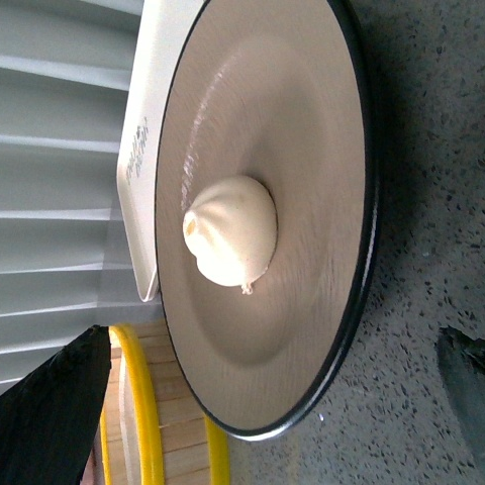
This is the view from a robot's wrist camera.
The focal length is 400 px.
How far should the end effector advance along its axis to be level with the plate at [269, 101]? -> around 142 mm
how far sideways is the plate at [269, 101] from the tool tip -> right by 11 mm
